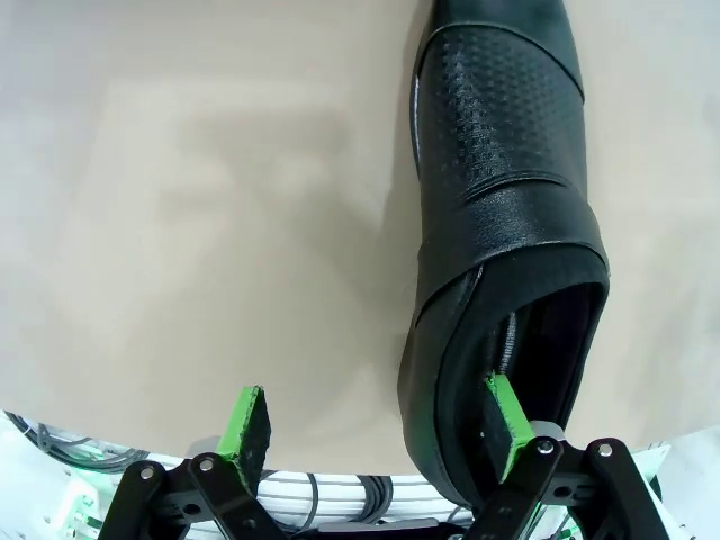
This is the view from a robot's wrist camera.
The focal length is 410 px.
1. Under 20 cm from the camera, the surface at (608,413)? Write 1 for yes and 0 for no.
0
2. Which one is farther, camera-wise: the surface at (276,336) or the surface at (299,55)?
the surface at (276,336)
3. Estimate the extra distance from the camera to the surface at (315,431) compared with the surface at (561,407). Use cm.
7.5 cm
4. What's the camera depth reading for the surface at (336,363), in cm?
21.5 cm
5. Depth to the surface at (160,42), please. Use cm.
15.7 cm
